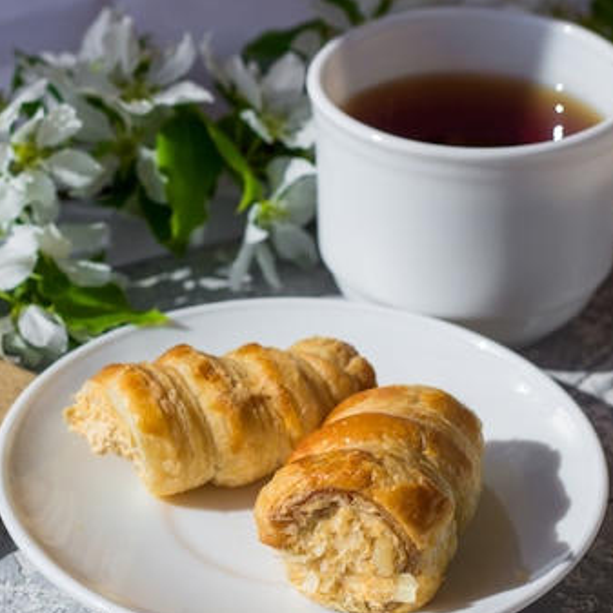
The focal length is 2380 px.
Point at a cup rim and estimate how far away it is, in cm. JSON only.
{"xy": [466, 151], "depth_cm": 61.9}
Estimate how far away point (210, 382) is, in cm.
59.4
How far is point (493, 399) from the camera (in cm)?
62.6
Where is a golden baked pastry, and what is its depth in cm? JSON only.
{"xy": [217, 410], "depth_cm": 59.1}
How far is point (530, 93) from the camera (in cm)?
68.7
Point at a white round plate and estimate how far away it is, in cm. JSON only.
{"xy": [215, 528], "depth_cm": 59.2}
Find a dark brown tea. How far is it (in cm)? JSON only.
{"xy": [472, 110], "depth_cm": 68.4}
